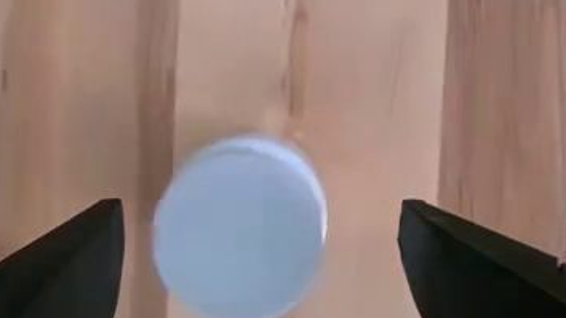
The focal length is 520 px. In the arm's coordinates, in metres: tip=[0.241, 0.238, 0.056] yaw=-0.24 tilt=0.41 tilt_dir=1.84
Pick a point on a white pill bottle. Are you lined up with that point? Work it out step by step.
White pill bottle: at (240, 226)
Spot straight below the gripper: (271, 216)
Offset right in the picture ≈ -0.006 m
Offset up in the picture ≈ -0.001 m
Picture right, in the arm's axes = (cos(yaw), sin(yaw)) = (cos(-0.24), sin(-0.24)) = (0.971, -0.238)
Picture up, in the arm's axes = (-sin(yaw), cos(yaw)) = (0.238, 0.971)
Move = offset right · picture right + offset up · picture up = -0.006 · (0.971, -0.238) + (-0.001) · (0.238, 0.971) = (-0.006, 0.000) m
New position = tip + move = (0.241, 0.238) + (-0.006, 0.000) = (0.235, 0.238) m
Distance to move = √((-0.006)² + 0.000²) = 0.006 m
Lined up (within 0.02 m)? 0.006 < 0.02, so yes
